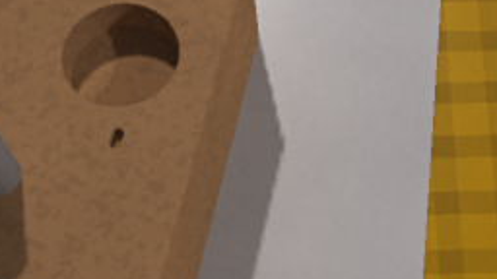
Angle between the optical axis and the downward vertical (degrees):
25 degrees
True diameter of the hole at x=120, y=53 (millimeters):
41 millimetres
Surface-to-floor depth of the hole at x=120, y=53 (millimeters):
16 millimetres
